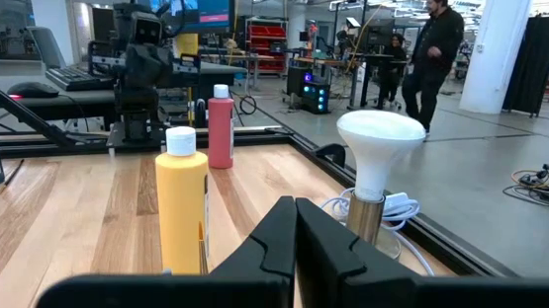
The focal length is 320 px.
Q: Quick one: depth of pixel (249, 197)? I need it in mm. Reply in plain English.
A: Relative to the camera, pixel (249, 197) sits at a depth of 537mm.
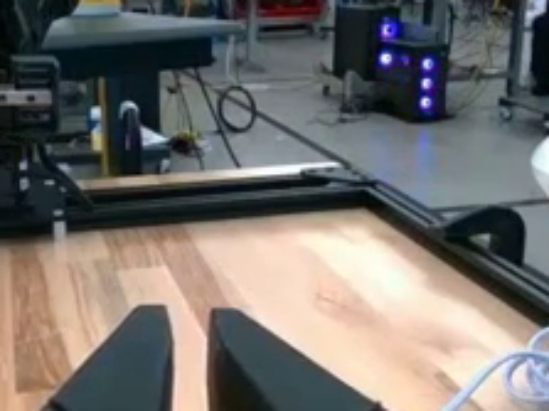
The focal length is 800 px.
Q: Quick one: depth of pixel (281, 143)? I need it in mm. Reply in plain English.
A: Relative to the camera, pixel (281, 143) sits at a depth of 4571mm.
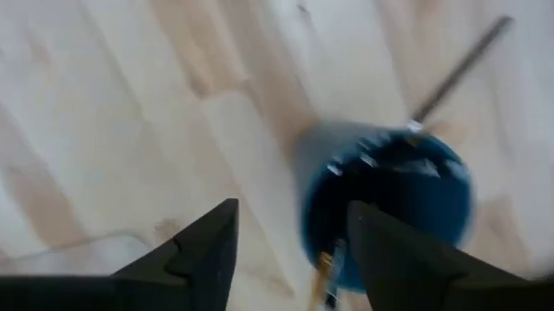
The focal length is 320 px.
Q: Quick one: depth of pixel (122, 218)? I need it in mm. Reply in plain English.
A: Relative to the camera, pixel (122, 218) sits at a depth of 269mm.
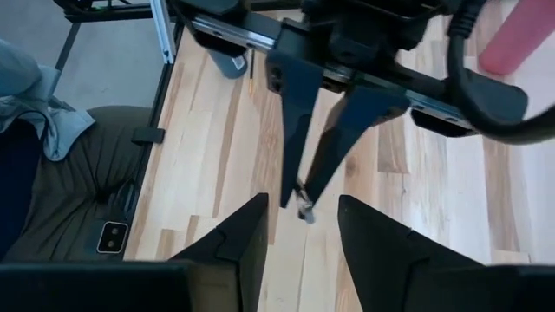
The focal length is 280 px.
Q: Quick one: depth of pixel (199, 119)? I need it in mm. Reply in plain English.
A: Relative to the camera, pixel (199, 119) sits at a depth of 473mm.
